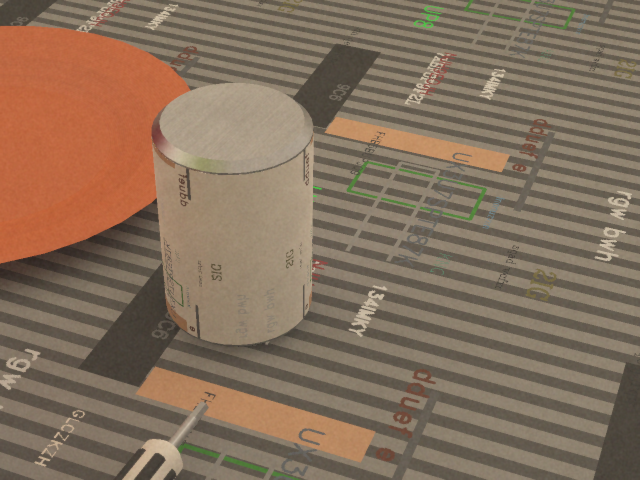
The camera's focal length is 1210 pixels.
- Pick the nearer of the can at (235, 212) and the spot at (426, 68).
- the can at (235, 212)
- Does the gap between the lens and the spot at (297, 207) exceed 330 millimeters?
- yes
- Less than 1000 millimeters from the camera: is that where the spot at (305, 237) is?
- yes
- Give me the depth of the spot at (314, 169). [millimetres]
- about 713 millimeters
